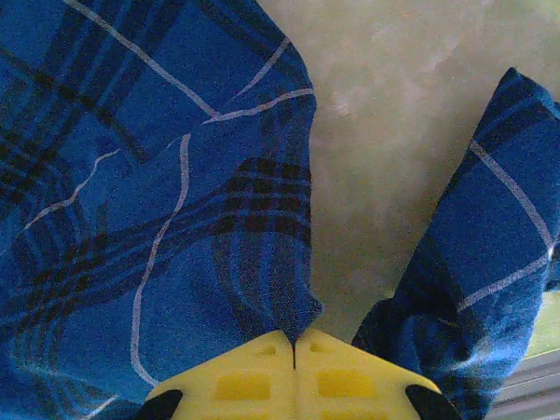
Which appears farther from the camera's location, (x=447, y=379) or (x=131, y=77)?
(x=131, y=77)

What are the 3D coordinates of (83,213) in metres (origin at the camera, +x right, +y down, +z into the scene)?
(-0.109, 0.002, 0.202)

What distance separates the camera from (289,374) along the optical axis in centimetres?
6.8

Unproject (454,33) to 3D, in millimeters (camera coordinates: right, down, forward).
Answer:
(88, -89, 178)

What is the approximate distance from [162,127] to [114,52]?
0.045m

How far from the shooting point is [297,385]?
65mm

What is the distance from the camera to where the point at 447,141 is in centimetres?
18.9

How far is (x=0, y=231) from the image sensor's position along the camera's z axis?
212 millimetres

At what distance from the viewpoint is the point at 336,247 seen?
0.208 meters

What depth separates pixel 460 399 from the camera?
145mm

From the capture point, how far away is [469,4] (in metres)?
0.175

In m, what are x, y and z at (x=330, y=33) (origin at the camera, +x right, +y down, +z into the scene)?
(0.026, -0.092, 0.185)

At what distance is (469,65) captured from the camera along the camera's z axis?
181 millimetres

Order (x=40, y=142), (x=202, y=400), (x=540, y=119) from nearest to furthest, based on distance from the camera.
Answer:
1. (x=202, y=400)
2. (x=540, y=119)
3. (x=40, y=142)

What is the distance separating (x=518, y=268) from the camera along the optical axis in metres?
0.124

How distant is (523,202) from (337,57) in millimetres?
113

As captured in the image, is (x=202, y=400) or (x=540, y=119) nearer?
(x=202, y=400)

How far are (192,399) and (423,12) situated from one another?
196 mm

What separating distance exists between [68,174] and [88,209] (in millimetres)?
27

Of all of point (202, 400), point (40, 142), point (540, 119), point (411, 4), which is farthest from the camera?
point (40, 142)

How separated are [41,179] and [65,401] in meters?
0.121

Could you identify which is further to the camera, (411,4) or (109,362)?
(411,4)
